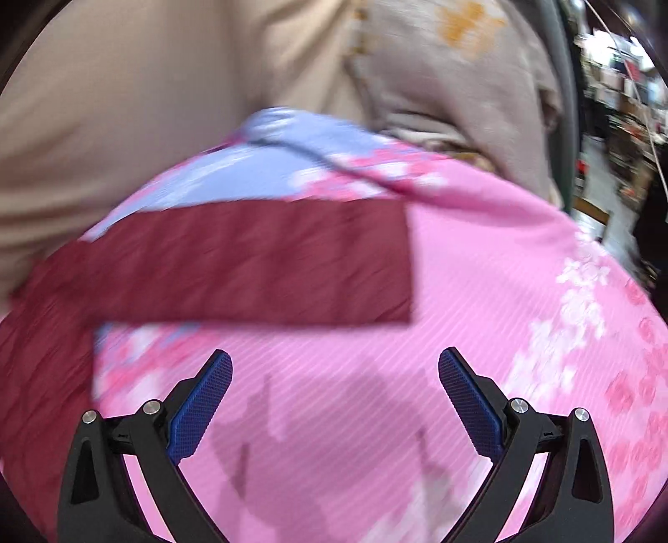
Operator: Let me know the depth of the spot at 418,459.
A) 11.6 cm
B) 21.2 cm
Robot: A
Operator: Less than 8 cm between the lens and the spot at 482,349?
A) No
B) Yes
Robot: A
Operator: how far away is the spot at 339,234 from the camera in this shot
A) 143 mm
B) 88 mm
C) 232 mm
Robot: C
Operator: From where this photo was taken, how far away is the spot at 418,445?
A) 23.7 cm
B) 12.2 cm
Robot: B
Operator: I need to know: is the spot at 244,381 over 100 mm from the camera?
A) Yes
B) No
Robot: A
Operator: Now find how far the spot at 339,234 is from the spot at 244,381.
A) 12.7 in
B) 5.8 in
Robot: B
